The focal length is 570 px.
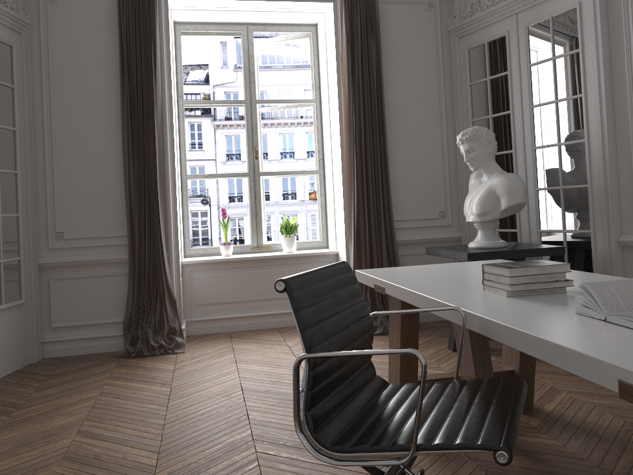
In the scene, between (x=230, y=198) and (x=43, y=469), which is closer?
(x=43, y=469)

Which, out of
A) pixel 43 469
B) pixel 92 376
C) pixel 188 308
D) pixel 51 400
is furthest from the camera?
pixel 188 308

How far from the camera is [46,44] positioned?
4.68 metres

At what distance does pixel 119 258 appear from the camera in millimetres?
4827

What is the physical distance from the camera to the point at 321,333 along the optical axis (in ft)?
5.17

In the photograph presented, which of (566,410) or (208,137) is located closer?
(566,410)

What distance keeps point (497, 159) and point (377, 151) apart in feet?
3.42

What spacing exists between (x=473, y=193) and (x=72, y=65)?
345 centimetres

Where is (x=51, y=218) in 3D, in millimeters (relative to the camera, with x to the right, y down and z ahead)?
(-2197, -157, 4743)

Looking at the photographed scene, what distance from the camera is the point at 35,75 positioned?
15.3 ft

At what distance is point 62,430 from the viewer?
122 inches

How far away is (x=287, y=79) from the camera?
8595 mm

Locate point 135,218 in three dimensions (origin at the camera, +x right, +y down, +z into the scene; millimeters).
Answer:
(-1508, -164, 4777)

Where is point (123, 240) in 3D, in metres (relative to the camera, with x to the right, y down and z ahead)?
(-1.64, 0.03, 4.87)

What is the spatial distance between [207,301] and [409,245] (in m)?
1.96

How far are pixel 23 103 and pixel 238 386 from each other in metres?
2.85

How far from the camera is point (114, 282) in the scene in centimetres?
486

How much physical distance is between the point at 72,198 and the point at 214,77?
4213 millimetres

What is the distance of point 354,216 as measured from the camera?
200 inches

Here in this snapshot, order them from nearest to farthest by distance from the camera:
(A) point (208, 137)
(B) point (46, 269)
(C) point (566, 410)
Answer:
(C) point (566, 410) → (B) point (46, 269) → (A) point (208, 137)

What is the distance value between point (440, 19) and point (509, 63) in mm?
1010

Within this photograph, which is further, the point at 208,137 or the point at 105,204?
the point at 208,137

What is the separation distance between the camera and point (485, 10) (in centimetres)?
486
